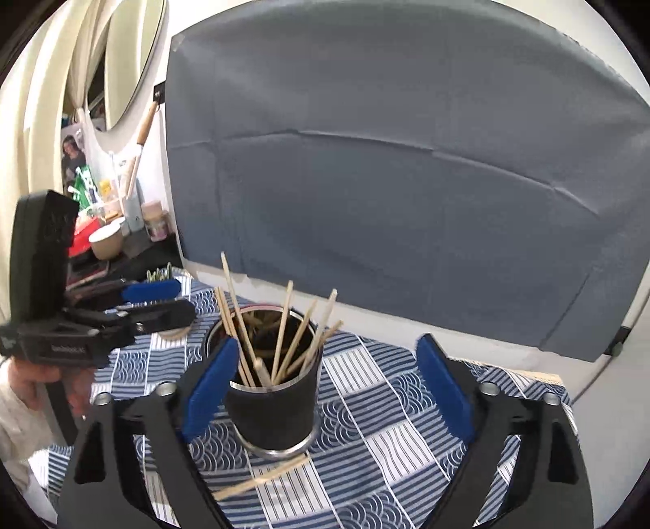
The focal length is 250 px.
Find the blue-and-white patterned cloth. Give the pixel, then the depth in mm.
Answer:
(390, 407), 312 mm

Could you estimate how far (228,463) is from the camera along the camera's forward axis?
22.4 centimetres

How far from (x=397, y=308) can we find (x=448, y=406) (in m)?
0.401

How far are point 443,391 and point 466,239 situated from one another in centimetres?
33.9

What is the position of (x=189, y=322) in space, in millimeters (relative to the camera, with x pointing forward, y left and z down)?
(147, 89, 34)

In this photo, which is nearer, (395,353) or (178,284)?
(178,284)

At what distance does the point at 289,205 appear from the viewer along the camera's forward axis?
43.7 centimetres

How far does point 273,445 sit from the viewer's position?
0.759ft

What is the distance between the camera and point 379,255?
1.382ft

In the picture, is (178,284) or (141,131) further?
(141,131)

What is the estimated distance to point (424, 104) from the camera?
0.911 ft

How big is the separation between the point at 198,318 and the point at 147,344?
0.119m

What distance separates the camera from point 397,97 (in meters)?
0.287

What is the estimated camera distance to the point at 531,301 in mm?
343

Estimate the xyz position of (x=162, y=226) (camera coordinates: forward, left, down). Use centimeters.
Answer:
(56.2, 43.3, -12.0)

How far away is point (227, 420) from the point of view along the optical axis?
27.9cm

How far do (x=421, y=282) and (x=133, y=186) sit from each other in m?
0.652

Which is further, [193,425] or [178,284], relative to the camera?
[178,284]
